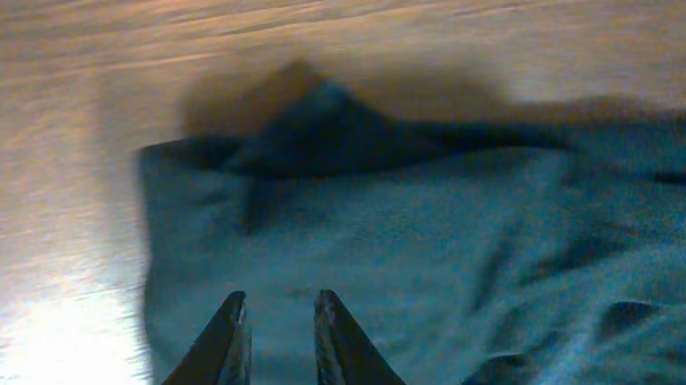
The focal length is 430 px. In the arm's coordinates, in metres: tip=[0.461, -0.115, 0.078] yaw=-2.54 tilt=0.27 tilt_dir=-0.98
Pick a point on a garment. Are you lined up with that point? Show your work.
Garment: pixel (503, 239)
Going straight down, the gripper lands at: (283, 248)
Gap right in the image: about 0.070 m
Gap up in the image: about 0.002 m
Image right, in the arm's axes = (cos(yaw), sin(yaw)) = (cos(-2.54), sin(-2.54)) = (-0.824, -0.566)
Image up, in the arm's axes = (-sin(yaw), cos(yaw)) = (0.566, -0.824)
Move = gap right * image right + gap up * image up = 0.070 * (-0.824, -0.566) + 0.002 * (0.566, -0.824) = (-0.057, -0.041) m
Target = tip + move = (0.461, -0.115) + (-0.057, -0.041) = (0.404, -0.156) m
Length of the move = sqrt((-0.057)^2 + (-0.041)^2) = 0.070 m
Lined up (within 0.02 m)? 0.070 >= 0.02, so no
